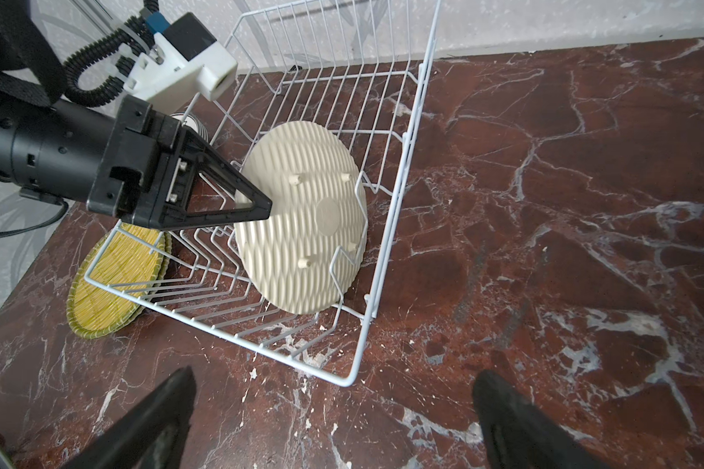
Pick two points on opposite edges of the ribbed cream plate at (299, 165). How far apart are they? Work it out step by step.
Real span ≈ 17.3 cm
Edges: (289, 311), (315, 124)
Apparent span = √((315 − 289)² + (311 − 124)²) = 189 px
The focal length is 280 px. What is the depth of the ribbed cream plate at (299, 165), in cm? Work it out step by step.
Depth = focal length × real span ÷ apparent span = 280 × 17.3 ÷ 189 = 25.6 cm
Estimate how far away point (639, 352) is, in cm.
23.1
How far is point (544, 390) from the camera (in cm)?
24.0
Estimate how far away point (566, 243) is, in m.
0.281
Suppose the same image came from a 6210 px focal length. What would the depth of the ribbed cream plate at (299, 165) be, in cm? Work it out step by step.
Depth = focal length × real span ÷ apparent span = 6210 × 17.3 ÷ 189 = 568.4 cm
